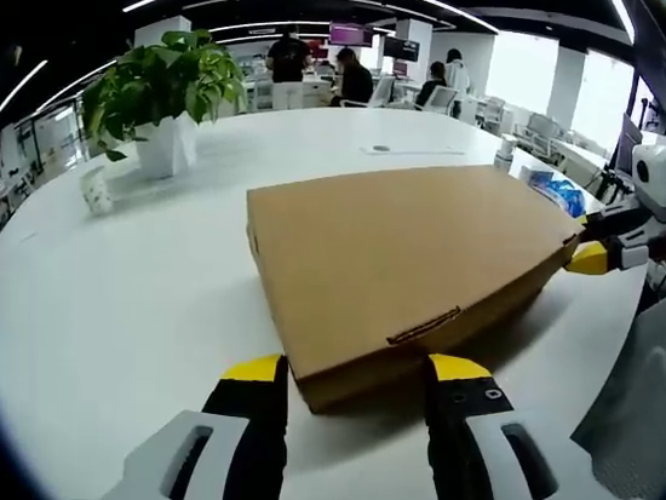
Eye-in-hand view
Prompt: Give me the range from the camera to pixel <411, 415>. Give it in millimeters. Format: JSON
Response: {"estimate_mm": 147}

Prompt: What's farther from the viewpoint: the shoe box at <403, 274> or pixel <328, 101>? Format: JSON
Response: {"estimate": "pixel <328, 101>"}

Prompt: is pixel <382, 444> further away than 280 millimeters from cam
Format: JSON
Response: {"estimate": false}

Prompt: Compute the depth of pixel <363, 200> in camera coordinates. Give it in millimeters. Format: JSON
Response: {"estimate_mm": 170}

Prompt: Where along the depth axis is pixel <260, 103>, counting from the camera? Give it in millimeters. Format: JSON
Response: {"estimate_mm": 2636}

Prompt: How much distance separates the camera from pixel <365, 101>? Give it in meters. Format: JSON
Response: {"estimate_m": 2.416}

